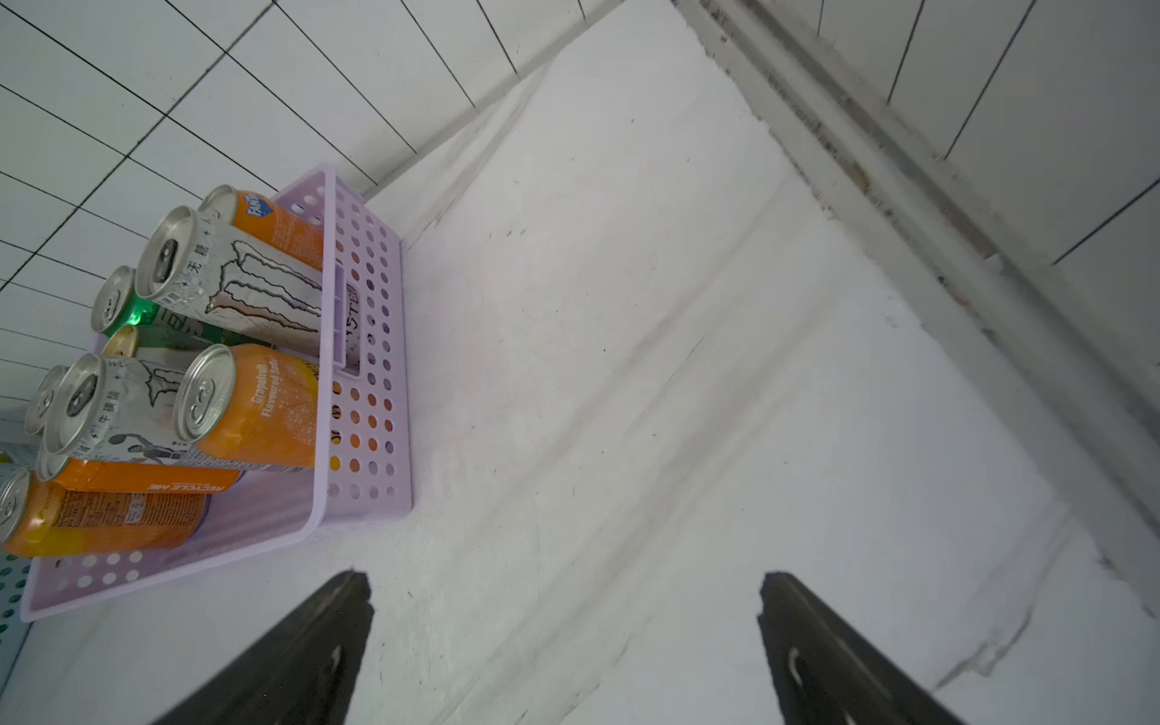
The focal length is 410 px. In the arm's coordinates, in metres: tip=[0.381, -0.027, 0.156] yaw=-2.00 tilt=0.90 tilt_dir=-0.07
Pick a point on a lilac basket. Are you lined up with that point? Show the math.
Lilac basket: pixel (370, 389)
Going straight down, the gripper lands at: (672, 559)
Gap right in the image ≈ -0.193 m
Gap up in the image ≈ 0.097 m
Image right, in the arm's axes = (cos(yaw), sin(yaw)) = (cos(-2.00), sin(-2.00)) = (-0.416, -0.909)
Image up, in the arm's axes = (-sin(yaw), cos(yaw)) = (0.909, -0.416)
Move = gap right × image right + gap up × image up = -0.193 × (-0.416, -0.909) + 0.097 × (0.909, -0.416) = (0.168, 0.135) m
New position = tip + move = (0.381, -0.027) + (0.168, 0.135) = (0.549, 0.108) m
Distance to move = √(0.168² + 0.135²) = 0.216 m
Lined up (within 0.02 m)? 0.216 ≥ 0.02, so no
